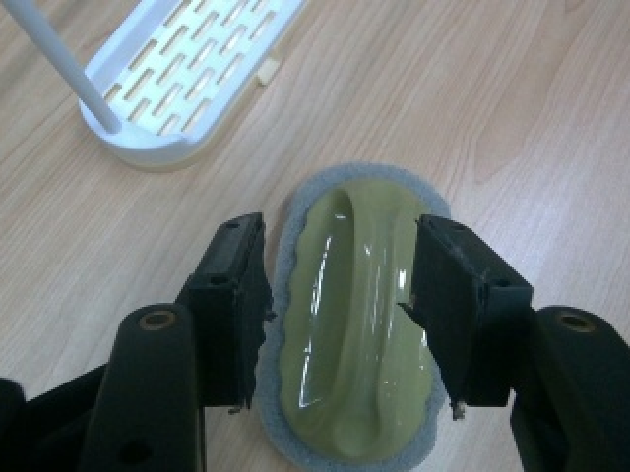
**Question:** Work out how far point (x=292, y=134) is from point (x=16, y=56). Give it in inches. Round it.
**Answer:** 6 in

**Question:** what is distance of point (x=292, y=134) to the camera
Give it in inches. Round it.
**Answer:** 9 in

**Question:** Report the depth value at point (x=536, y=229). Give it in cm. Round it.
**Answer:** 22 cm

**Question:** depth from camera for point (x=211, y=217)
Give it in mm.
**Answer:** 215 mm

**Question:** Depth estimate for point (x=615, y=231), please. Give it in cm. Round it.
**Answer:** 22 cm

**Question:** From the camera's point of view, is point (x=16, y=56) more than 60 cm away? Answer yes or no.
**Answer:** No

